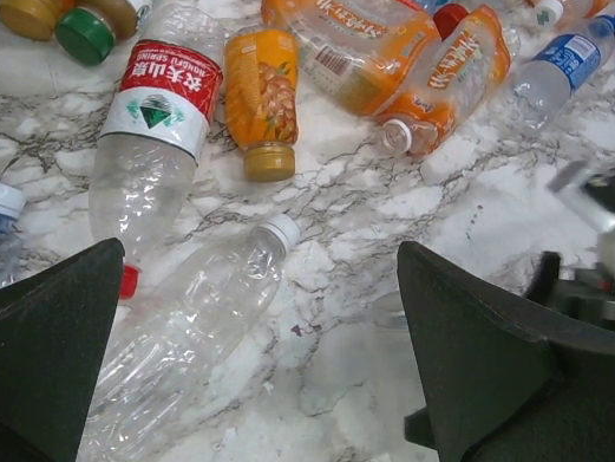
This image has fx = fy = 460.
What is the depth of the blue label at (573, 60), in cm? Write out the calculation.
True span: about 5.3 cm
Opposite edges: (553, 42), (591, 75)
Span in the image = sqrt((591 - 553)^2 + (75 - 42)^2) = 50 px
Distance = focal length * true span / span in the image = 460 * 5.3 / 50 = 48.8 cm
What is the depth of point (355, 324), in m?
0.37
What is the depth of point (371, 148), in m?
0.43
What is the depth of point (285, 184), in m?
0.39
